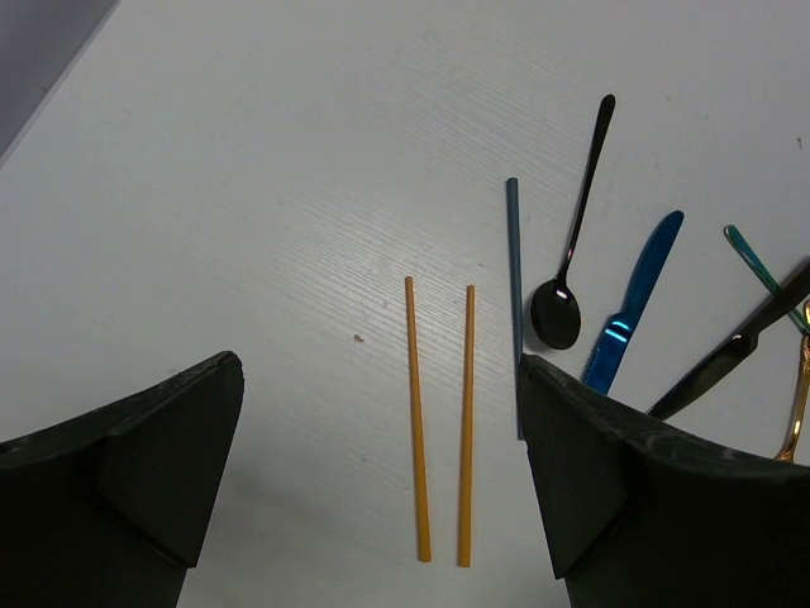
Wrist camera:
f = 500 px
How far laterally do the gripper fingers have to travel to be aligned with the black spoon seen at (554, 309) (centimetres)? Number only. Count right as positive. +11.5
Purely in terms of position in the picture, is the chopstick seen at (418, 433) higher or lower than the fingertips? lower
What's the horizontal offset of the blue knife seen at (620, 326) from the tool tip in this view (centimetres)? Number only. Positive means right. +16.9
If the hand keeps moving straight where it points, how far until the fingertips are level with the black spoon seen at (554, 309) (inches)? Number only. 5.4
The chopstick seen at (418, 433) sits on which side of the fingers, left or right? right
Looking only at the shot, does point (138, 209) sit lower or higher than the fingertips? higher
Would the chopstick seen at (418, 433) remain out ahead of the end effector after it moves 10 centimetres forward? no
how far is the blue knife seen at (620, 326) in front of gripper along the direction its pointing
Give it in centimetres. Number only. 13.9
